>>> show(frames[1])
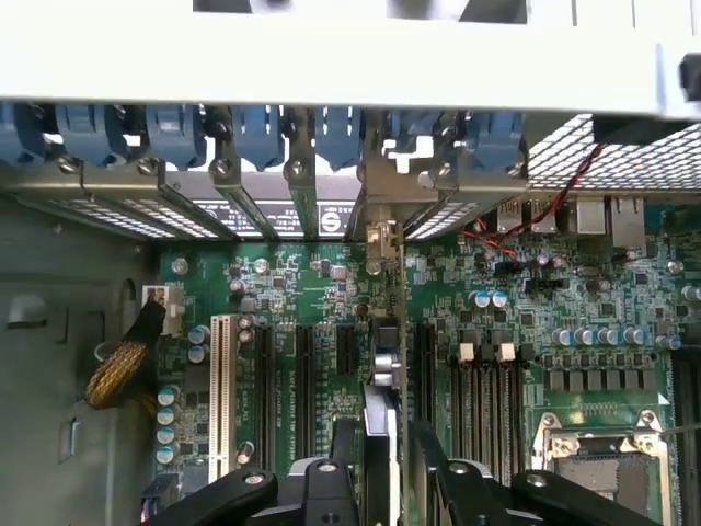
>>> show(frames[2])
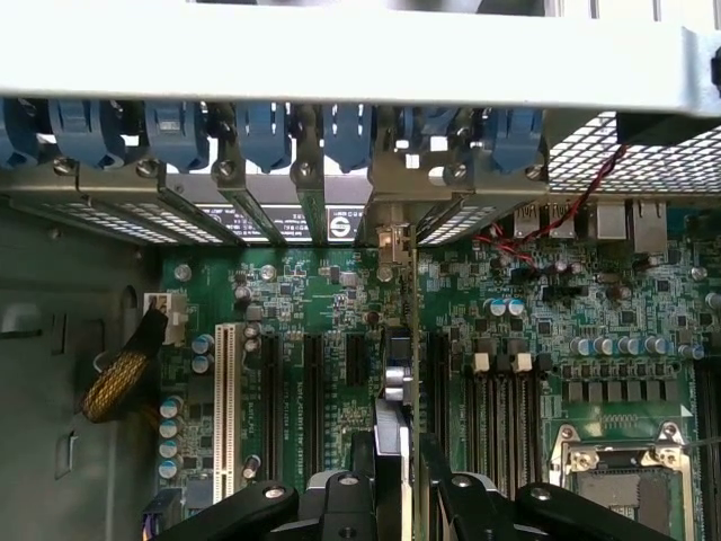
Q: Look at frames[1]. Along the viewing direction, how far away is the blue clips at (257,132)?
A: 10.3 cm
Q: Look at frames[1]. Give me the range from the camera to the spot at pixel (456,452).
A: 22.1 cm
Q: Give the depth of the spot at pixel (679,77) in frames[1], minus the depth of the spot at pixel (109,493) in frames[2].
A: -9.7 cm
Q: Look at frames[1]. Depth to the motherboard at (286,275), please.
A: 22.6 cm
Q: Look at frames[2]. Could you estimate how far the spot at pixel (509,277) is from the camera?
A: 22.9 cm
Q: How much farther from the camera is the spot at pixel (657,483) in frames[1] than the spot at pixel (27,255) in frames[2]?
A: 9.7 cm
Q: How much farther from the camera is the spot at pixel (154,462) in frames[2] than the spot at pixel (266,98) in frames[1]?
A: 13.4 cm
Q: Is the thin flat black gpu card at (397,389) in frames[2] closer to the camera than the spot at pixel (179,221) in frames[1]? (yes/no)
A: Yes
